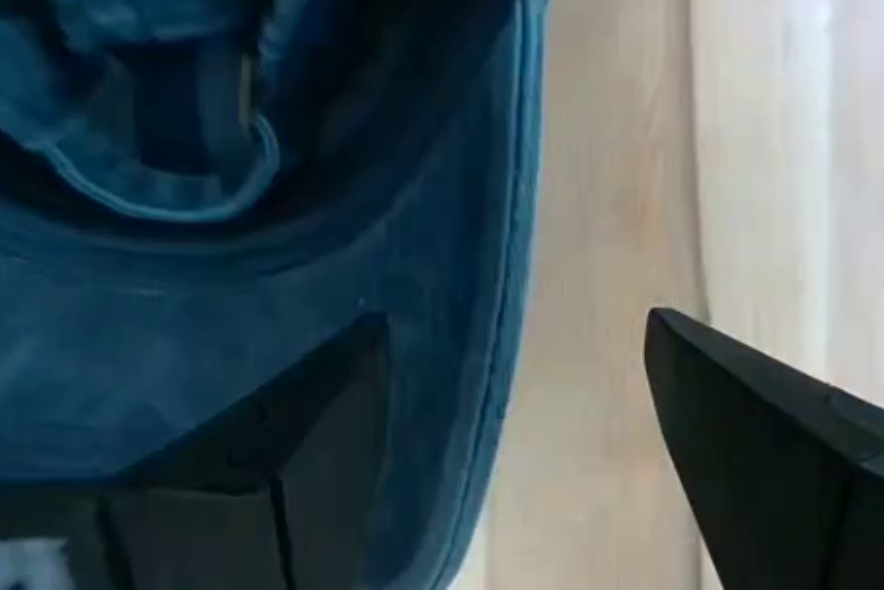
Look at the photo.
TCP delta to the dark hat located at <195, 84> (cm)	7.2 left; 3.9 up; 4.7 forward
